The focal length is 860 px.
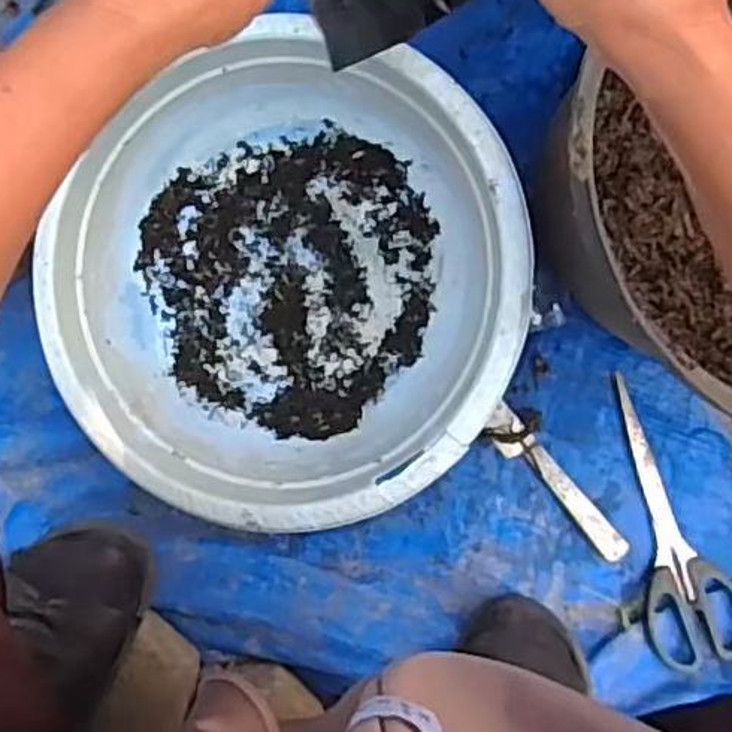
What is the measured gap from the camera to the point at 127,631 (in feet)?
1.878

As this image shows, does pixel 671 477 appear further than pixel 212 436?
Yes

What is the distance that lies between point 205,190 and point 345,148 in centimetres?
10.9

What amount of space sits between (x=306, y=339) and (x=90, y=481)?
185 mm

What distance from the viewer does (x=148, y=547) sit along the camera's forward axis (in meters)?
0.599

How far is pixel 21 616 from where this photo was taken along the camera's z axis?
0.553 m

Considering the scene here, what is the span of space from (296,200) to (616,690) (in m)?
0.404

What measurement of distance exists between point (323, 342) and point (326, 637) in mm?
201

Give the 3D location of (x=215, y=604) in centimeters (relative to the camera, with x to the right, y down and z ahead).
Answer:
(-10.8, 16.1, 61.5)

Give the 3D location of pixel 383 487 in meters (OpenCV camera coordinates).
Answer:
(0.006, 0.068, 0.520)

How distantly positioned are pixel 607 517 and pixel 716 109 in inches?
16.24

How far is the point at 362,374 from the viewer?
61.9 centimetres

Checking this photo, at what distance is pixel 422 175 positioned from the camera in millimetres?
592

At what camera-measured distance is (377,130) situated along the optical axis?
0.589 meters

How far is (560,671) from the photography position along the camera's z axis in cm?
62.3

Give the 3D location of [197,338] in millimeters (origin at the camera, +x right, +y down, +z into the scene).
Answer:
(-128, -22, 631)

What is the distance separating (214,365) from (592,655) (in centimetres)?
33.3

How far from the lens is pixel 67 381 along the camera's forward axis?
0.537m

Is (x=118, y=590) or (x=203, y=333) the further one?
(x=203, y=333)

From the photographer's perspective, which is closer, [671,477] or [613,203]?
[613,203]

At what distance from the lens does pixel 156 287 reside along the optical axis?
2.043 ft
